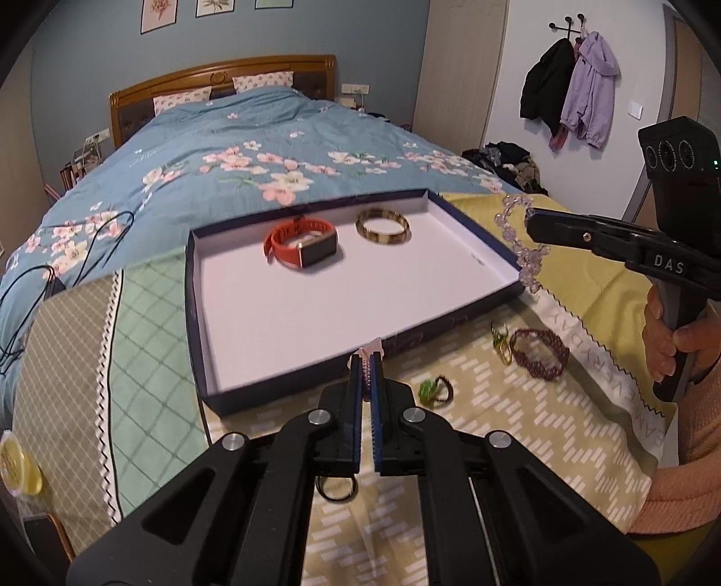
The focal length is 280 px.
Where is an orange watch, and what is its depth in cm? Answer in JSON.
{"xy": [306, 253], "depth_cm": 24.2}
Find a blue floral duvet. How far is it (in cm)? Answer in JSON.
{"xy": [259, 149], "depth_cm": 73.9}
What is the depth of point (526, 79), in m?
1.122
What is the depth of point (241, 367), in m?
0.175
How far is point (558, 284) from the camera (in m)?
0.281
